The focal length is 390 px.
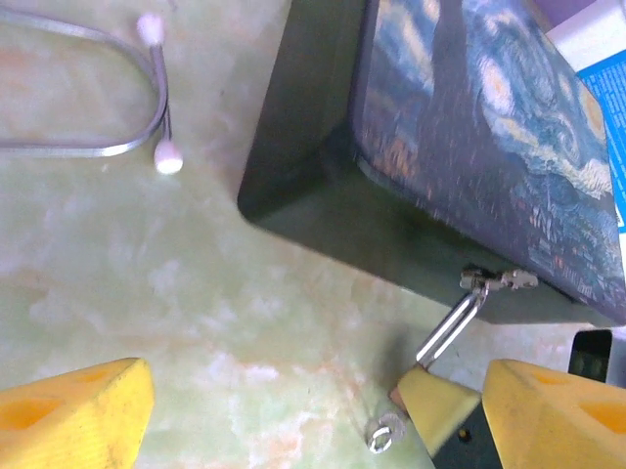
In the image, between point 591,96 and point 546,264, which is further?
point 591,96

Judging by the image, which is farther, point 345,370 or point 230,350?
point 345,370

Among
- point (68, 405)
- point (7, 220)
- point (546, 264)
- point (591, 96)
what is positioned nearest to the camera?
point (68, 405)

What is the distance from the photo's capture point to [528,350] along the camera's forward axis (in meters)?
0.327

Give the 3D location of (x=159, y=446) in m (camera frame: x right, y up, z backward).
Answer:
(-0.060, -0.083, -0.148)

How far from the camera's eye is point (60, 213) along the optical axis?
144 mm

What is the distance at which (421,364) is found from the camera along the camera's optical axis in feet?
0.683

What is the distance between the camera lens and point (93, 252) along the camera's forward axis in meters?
0.148

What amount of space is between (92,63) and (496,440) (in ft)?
0.645

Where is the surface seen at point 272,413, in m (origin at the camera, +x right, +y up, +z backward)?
(-0.019, -0.084, -0.179)

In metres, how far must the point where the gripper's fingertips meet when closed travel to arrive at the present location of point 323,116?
0.083

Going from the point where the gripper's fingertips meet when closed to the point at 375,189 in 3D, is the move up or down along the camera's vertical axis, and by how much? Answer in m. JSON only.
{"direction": "up", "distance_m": 0.045}

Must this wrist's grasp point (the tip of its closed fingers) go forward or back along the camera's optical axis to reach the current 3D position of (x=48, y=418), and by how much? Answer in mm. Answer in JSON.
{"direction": "back", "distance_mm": 30}

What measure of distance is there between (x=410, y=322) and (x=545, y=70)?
0.181 metres

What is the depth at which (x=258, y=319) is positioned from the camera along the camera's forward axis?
18.4 cm

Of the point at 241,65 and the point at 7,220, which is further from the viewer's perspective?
the point at 241,65

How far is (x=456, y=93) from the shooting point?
0.547ft

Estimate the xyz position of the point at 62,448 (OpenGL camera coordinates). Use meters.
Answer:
(-0.042, -0.036, -0.064)

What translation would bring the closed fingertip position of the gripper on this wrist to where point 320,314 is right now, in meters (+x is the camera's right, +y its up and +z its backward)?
(0.003, -0.013, -0.111)

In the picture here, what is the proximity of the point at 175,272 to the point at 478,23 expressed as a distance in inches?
7.58

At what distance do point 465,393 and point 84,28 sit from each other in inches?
9.18

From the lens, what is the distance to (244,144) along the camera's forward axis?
198mm

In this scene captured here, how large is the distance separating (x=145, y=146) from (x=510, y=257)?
16.7 cm

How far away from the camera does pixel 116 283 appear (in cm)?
15.1

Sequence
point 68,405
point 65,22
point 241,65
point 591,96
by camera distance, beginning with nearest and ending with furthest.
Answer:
point 68,405, point 65,22, point 241,65, point 591,96

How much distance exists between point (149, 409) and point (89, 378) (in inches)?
0.87

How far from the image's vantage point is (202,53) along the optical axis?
194 millimetres
